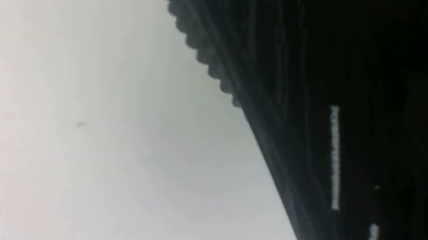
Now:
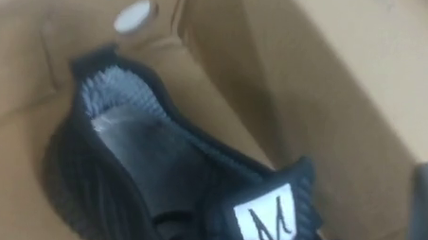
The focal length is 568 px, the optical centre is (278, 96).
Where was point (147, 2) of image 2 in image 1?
out of view
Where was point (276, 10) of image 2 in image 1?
out of view
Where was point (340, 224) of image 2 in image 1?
out of view
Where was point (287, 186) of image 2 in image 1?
out of view
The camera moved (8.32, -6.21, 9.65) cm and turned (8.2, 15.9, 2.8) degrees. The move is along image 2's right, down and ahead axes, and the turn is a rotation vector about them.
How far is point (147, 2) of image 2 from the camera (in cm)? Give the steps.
In image 1: out of view, so can't triangulate
Depth ≈ 32.0 cm
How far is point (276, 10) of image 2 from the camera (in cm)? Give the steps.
In image 1: out of view, so can't triangulate
Depth ≈ 27.8 cm
